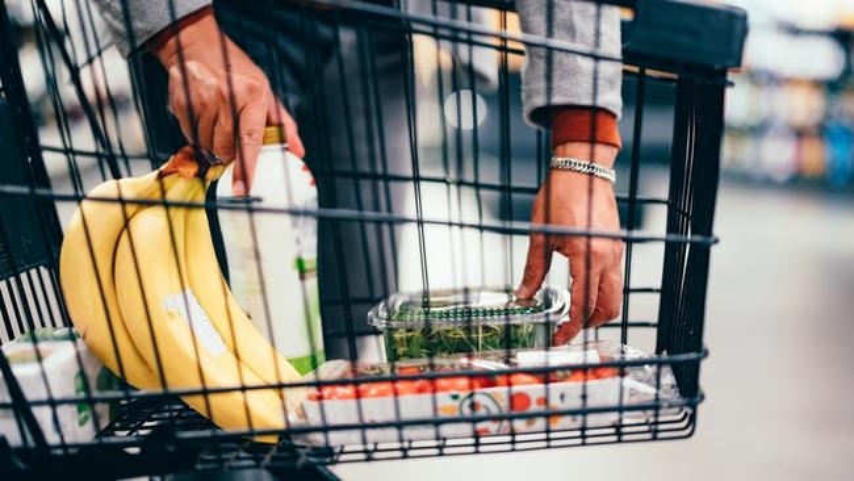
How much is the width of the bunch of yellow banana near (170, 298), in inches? Something like 4.8in.
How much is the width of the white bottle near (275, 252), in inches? Something like 3.1in.
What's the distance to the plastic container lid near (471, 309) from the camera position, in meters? Maybe 0.842m.
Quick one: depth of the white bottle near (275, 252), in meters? Its depth is about 0.851m.
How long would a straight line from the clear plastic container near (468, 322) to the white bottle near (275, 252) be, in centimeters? approx 18.4cm
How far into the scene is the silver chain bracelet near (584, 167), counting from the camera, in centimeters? 79.5cm.
